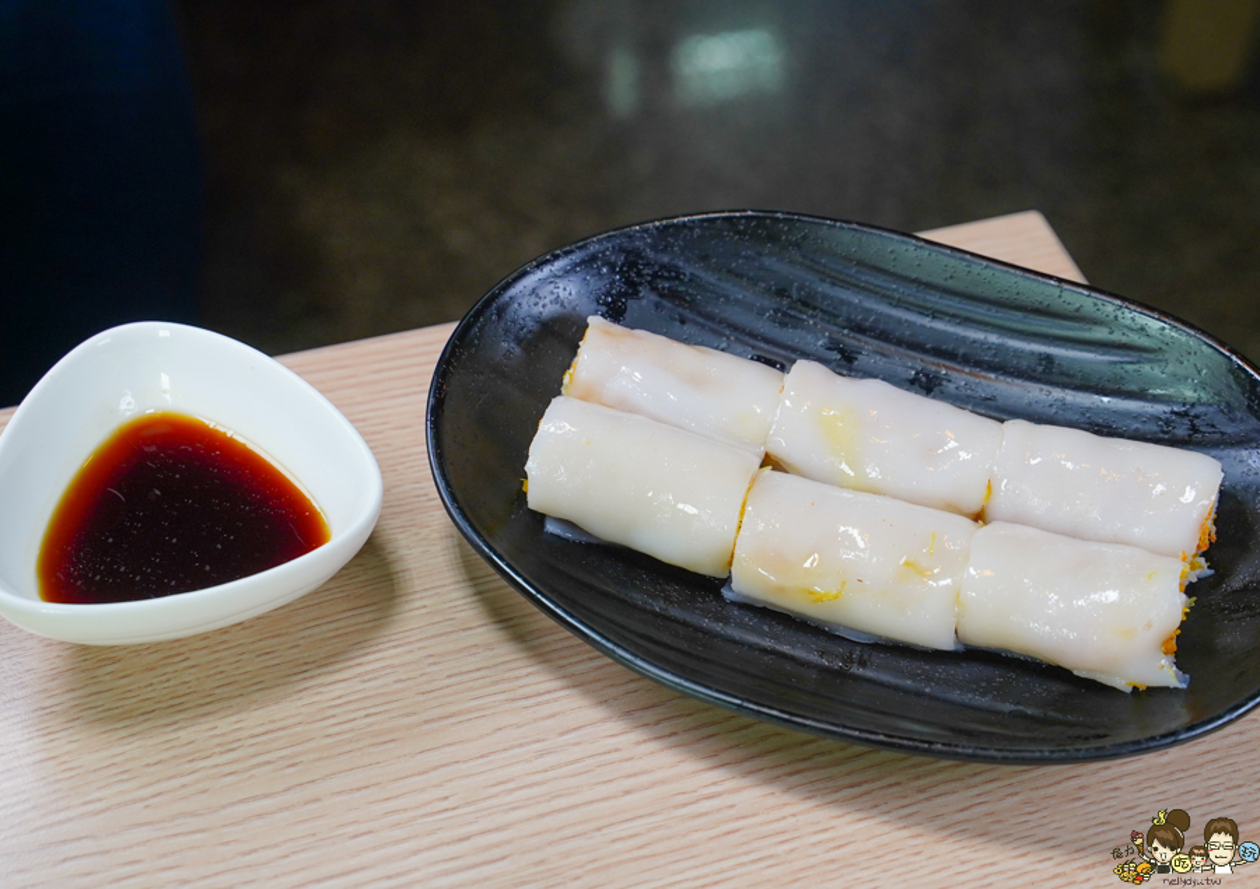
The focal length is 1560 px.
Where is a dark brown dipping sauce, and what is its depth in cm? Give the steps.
Position in the image: (171, 517)
Edges: (45, 539), (308, 497)
Size in pixels = sqrt((308 - 45)**2 + (539 - 497)**2) = 266 px
Physical size ~ 5.9 cm
Distance from the camera = focal length * physical size / size in pixels = 1560 * 5.9 / 266 = 34.6 cm
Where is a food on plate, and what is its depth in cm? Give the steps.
Position in the image: (878, 503)
Edges: (542, 424), (1186, 581)
Size in pixels = sqrt((1186 - 542)**2 + (581 - 424)**2) = 663 px
Physical size ~ 15.1 cm
Distance from the camera = focal length * physical size / size in pixels = 1560 * 15.1 / 663 = 35.5 cm
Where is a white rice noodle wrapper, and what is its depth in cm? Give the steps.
Position in the image: (851, 559)
Edges: (739, 531), (958, 587)
Size in pixels = sqrt((958 - 739)**2 + (587 - 531)**2) = 226 px
Physical size ~ 5.0 cm
Distance from the camera = focal length * physical size / size in pixels = 1560 * 5.0 / 226 = 34.5 cm
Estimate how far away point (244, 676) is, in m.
0.34
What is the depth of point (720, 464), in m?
0.36
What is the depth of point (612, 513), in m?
0.36
